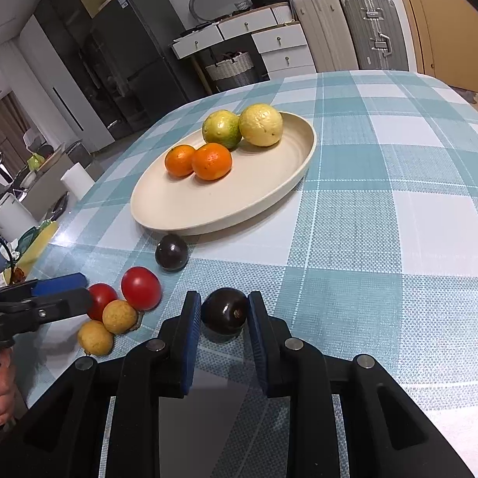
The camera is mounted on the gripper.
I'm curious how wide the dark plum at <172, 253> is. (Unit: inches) 1.0
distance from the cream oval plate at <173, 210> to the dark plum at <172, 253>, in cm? 7.6
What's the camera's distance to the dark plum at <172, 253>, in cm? 16.9
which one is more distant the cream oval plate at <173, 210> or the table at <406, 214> cream oval plate
